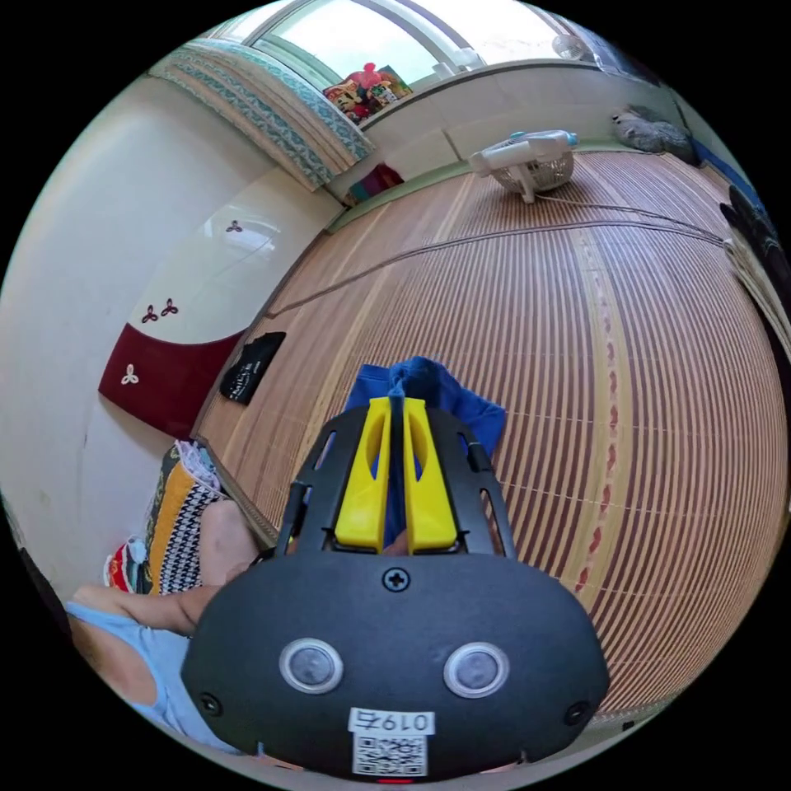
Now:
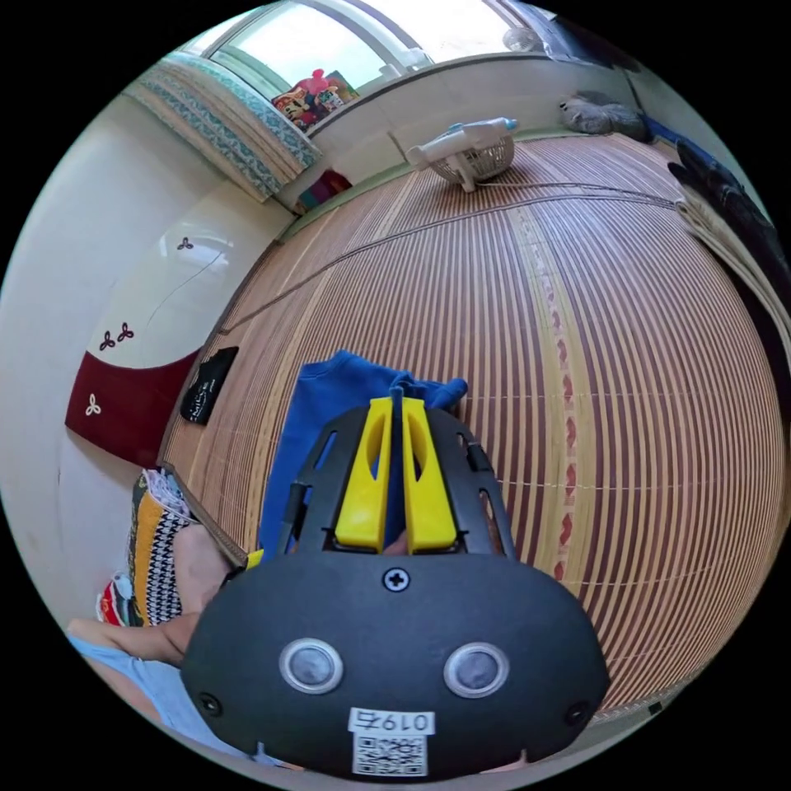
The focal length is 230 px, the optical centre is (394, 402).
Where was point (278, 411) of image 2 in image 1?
[332, 402]
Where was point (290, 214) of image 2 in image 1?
[340, 205]
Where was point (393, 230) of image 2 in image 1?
[453, 235]
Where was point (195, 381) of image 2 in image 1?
[238, 360]
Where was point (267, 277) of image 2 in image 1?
[316, 266]
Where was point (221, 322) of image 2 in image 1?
[267, 306]
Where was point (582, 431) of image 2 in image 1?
[621, 457]
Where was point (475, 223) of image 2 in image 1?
[536, 240]
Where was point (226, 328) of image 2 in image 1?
[272, 312]
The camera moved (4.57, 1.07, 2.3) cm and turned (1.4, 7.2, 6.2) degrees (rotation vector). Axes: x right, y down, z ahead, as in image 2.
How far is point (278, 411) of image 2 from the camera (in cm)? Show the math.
In image 1: (332, 402)
Lens distortion: too large to triangulate
Estimated depth ≈ 43.8 cm
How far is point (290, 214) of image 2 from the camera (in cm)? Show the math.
In image 1: (340, 205)
Lens distortion: too large to triangulate
Estimated depth ≈ 136.8 cm
